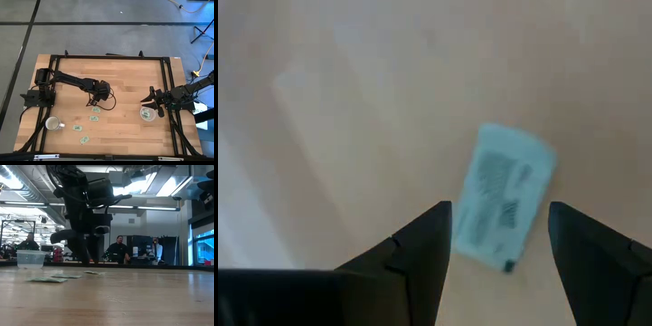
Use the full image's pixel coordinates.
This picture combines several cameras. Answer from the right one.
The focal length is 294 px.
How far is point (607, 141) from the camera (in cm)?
11.6
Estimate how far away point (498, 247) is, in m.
0.134
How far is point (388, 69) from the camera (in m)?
0.137
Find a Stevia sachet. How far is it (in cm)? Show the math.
Location: (502, 196)
Endpoints: (475, 259), (523, 131)
Size in pixels = √((523 − 475)² + (259 − 131)²) = 137 px
Real size ≈ 6.3 cm
Distance from the camera = focal length × real size / size in pixels = 294 × 6.3 / 137 = 13.5 cm
